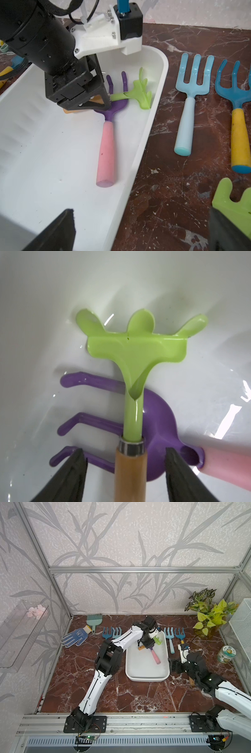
TCP lateral offset to the blue hand fork at column 239, row 131: Right 15 cm
the light-blue hand fork at column 189, row 99 or the purple hand rake at column 106, row 143 nearest fingertips: The purple hand rake
tool tip to the blue hand fork at column 239, row 131 along axis: 15 cm
